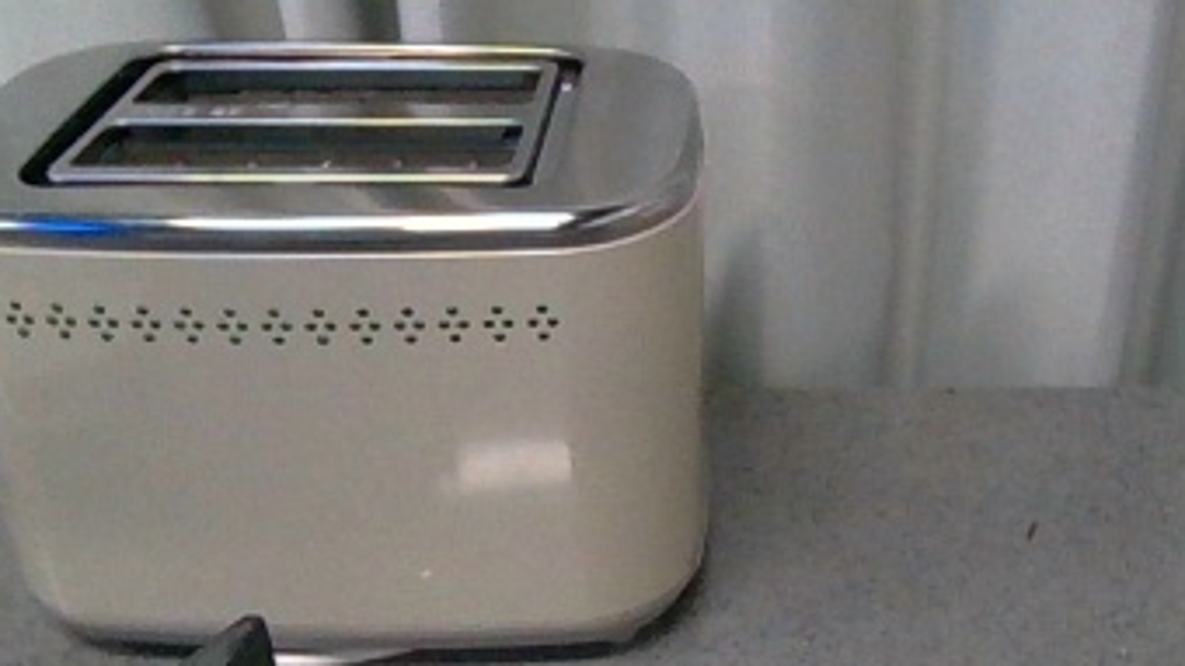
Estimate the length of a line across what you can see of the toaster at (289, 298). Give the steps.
Physical span ≈ 22.0 cm
Edge pixels: (289, 43), (289, 650)
Apparent span = 650 - 43 = 607 px
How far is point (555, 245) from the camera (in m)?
0.404
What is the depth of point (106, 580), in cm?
47.5
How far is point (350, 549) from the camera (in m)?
0.461
